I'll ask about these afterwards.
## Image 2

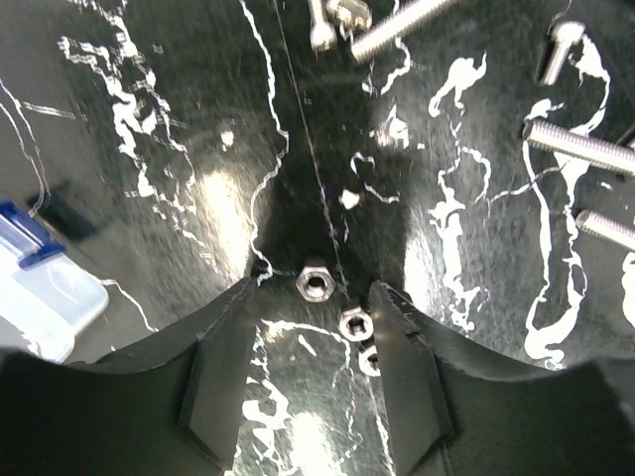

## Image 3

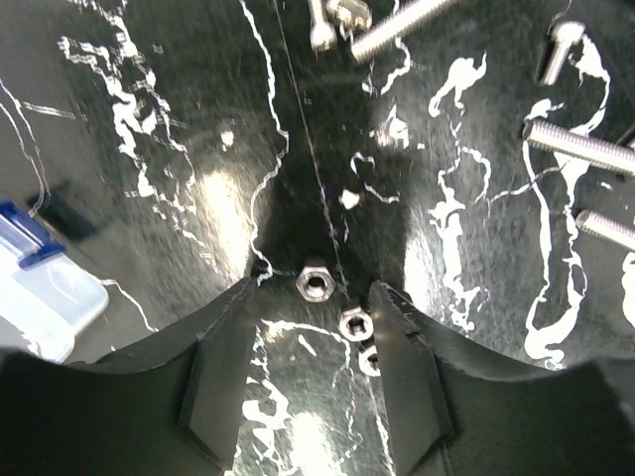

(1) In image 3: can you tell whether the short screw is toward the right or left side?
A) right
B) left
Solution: A) right
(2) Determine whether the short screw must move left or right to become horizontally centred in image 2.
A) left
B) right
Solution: A) left
